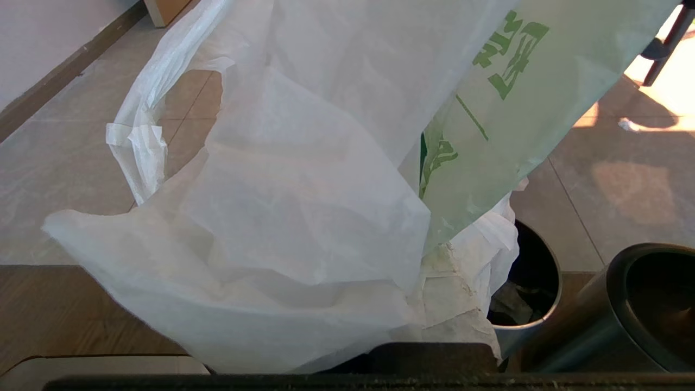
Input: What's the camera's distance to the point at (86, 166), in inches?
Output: 43.5
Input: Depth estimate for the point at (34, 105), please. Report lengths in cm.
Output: 132.4
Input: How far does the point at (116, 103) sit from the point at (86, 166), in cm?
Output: 37.2
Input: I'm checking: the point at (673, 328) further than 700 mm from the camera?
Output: no
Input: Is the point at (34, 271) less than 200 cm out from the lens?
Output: yes
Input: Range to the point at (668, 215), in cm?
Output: 93.8
